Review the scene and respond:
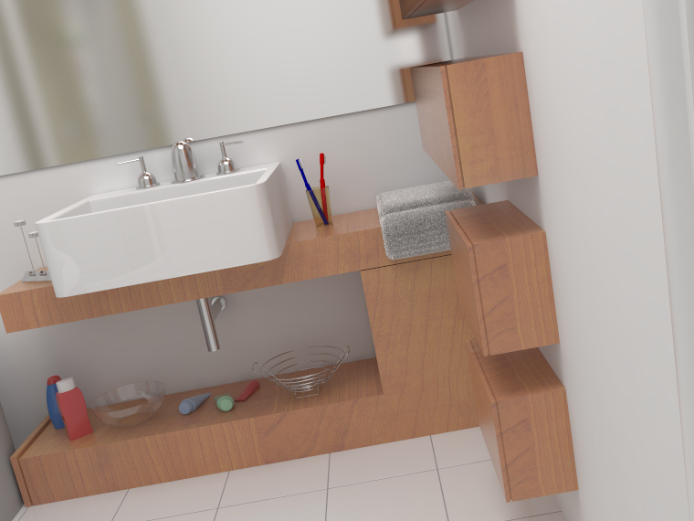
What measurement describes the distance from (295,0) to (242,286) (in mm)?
948

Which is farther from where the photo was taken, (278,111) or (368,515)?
(278,111)

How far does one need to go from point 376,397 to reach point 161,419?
2.44 feet

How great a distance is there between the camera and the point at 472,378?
6.95 feet

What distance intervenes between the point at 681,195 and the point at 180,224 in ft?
5.61

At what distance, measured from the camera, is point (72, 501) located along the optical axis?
2663 millimetres

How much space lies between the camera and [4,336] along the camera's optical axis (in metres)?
2.93

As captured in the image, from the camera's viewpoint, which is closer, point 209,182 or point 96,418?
point 209,182

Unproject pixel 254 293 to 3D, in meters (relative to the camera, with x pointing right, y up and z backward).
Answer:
(-0.33, -0.12, -2.89)

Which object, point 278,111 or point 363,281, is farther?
point 278,111

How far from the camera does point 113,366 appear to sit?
2.96 meters

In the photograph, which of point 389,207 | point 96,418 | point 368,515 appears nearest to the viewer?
point 368,515

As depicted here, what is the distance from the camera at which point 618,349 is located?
1.24 meters

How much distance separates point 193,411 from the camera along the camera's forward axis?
2.76 meters

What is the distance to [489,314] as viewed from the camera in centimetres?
168

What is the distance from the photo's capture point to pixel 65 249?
90.4 inches

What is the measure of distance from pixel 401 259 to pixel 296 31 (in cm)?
84

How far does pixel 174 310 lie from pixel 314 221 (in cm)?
63

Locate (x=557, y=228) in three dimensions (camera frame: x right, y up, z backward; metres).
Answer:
(0.40, 0.06, -1.53)

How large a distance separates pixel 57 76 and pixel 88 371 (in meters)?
1.03

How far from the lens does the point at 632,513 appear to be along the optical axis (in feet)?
4.36

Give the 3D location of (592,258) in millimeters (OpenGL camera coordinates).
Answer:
(399, 4, -1302)

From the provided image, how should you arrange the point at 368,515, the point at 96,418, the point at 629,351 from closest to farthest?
the point at 629,351 → the point at 368,515 → the point at 96,418
